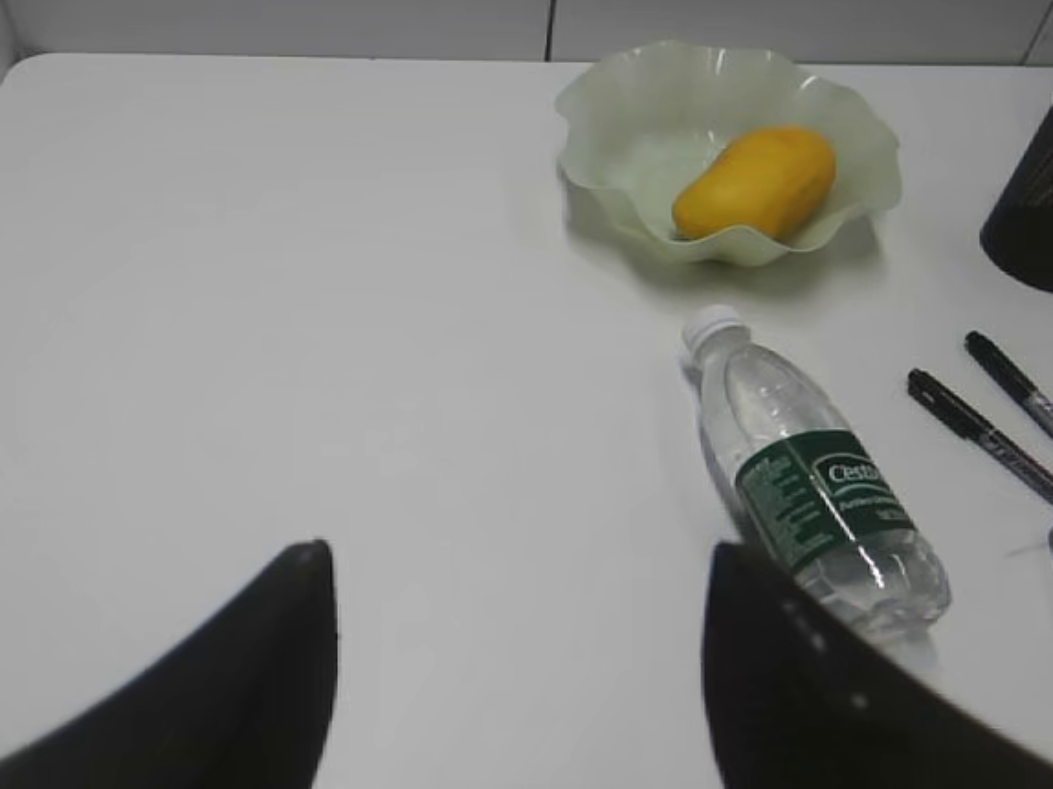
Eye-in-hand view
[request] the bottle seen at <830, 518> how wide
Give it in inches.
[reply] approximately 2.2 inches
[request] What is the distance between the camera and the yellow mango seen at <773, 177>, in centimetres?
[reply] approximately 52.1 centimetres
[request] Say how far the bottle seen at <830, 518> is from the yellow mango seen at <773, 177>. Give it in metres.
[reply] approximately 0.233 metres
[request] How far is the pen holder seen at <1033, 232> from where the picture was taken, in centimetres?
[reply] approximately 53.3 centimetres
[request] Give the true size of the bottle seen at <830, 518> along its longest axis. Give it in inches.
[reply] approximately 6.9 inches
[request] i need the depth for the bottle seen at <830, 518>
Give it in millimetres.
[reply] approximately 363 millimetres
